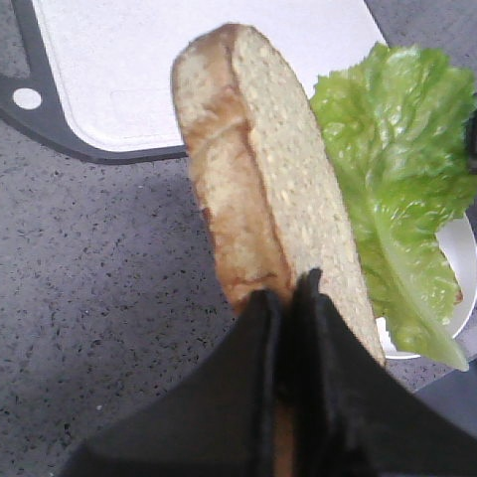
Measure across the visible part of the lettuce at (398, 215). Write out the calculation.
True size ≈ 15.8 cm
Edges: (392, 48), (403, 349)
Apparent size = √((403 − 392)² + (349 − 48)²) = 301 px
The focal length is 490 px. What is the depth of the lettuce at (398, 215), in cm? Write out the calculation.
Depth = focal length × true size / apparent size = 490 × 15.8 / 301 = 25.7 cm
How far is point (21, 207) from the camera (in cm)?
27.6
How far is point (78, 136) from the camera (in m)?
0.30
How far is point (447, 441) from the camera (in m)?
0.06
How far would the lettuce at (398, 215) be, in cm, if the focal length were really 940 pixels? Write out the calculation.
Depth = focal length × true size / apparent size = 940 × 15.8 / 301 = 49.3 cm
